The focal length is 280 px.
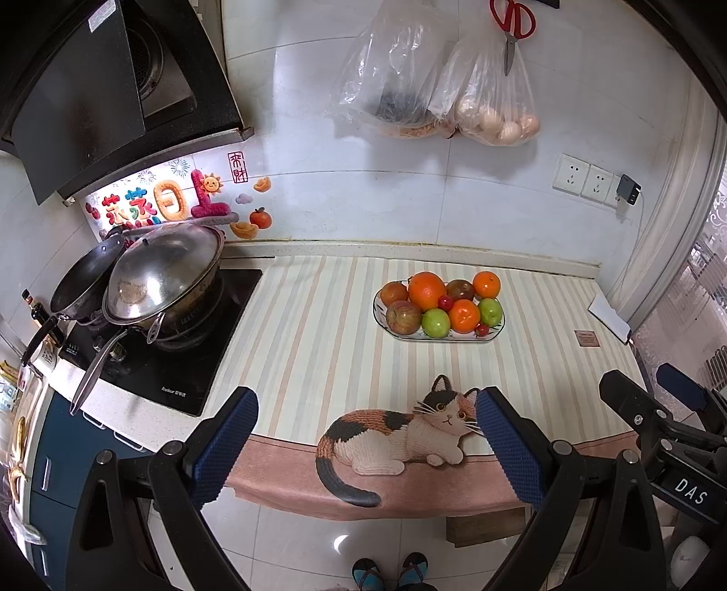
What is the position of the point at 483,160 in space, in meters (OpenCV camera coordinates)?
(0.250, -0.310, 0.489)

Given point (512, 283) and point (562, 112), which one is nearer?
point (562, 112)

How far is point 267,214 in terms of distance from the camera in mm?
642

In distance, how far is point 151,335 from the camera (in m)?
0.32

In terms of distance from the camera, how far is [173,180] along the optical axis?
1.815 feet

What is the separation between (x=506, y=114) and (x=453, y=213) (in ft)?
0.92

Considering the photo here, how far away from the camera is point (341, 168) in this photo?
54.2 cm

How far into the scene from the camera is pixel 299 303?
602 mm

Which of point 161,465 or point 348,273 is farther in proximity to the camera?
point 348,273

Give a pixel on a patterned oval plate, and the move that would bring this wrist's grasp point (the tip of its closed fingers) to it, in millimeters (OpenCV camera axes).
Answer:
[498,328], offset (269, 6, 385)

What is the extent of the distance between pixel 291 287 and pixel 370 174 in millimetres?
315

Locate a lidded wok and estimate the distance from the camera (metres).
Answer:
(164,273), 0.414 metres

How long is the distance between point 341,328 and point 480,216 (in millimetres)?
412

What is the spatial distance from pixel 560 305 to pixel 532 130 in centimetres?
43.3

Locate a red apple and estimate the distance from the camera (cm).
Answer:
(403, 317), 49.1 cm

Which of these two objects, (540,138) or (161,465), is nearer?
(161,465)

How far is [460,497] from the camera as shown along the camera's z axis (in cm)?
33.0

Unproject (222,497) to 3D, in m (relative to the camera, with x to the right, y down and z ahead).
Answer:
(-0.626, 0.834, 0.903)

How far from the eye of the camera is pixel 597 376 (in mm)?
442

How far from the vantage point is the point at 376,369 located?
0.49m
